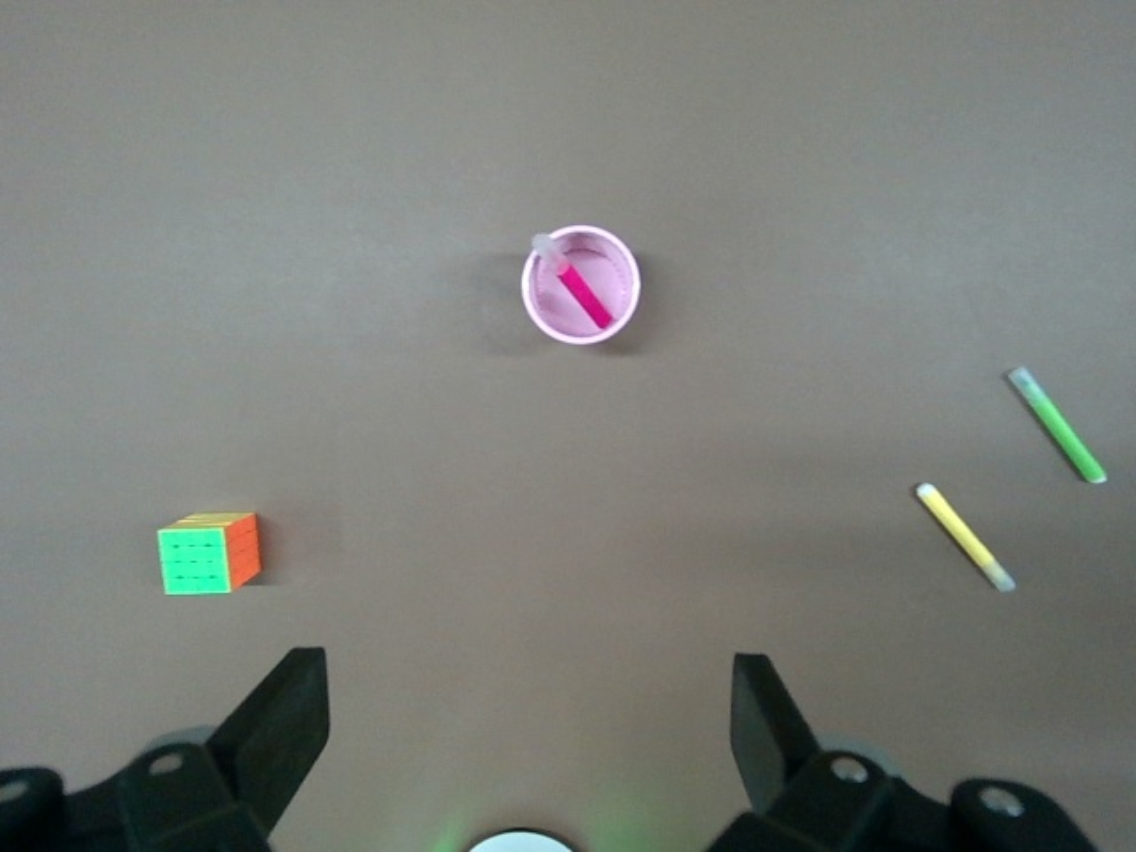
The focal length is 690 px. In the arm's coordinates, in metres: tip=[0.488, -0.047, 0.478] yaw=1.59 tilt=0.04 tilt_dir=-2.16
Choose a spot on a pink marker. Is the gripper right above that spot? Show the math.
Pink marker: pixel (542, 244)
Where the gripper would land: (580, 465)
Gap right in the image: about -0.022 m
Gap up in the image: about 0.181 m
Image right, in the arm's axes = (cos(yaw), sin(yaw)) = (cos(1.59), sin(1.59)) = (-0.019, 1.000)
Image up, in the arm's axes = (-sin(yaw), cos(yaw)) = (-1.000, -0.019)
Move = gap right * image right + gap up * image up = -0.022 * (-0.019, 1.000) + 0.181 * (-1.000, -0.019) = (-0.181, -0.025) m
Target = tip + move = (0.488, -0.047) + (-0.181, -0.025) = (0.307, -0.072) m
Distance to move = sqrt((-0.181)^2 + (-0.025)^2) = 0.183 m
Lined up (within 0.02 m)? 0.183 >= 0.02, so no
